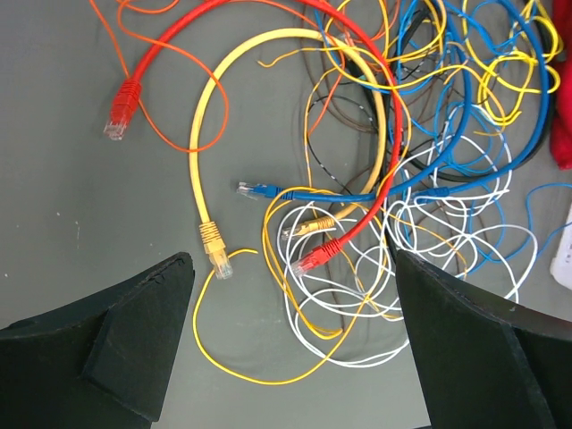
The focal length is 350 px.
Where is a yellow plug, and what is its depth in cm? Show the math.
Location: (211, 237)
Endpoints: (207, 223), (224, 279)
Size in pixels = sqrt((224 - 207)^2 + (279 - 223)^2) = 59 px
Real size: about 4.4 cm
Depth = focal length * real size / size in pixels = 350 * 4.4 / 59 = 26.1 cm
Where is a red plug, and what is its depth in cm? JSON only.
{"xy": [123, 106], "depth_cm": 22.7}
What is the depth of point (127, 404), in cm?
9.2
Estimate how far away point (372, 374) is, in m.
0.327
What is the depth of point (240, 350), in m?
0.280
